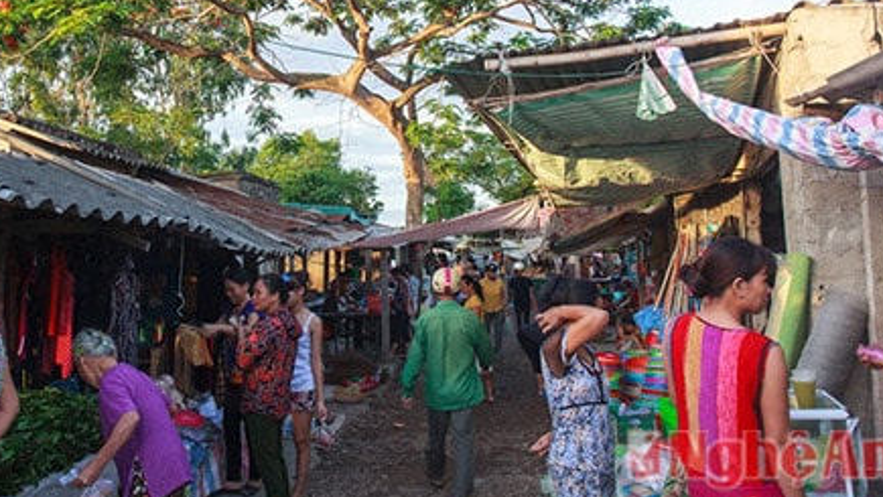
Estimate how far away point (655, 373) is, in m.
5.467
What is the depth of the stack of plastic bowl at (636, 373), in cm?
561.3
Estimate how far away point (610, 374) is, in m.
5.602
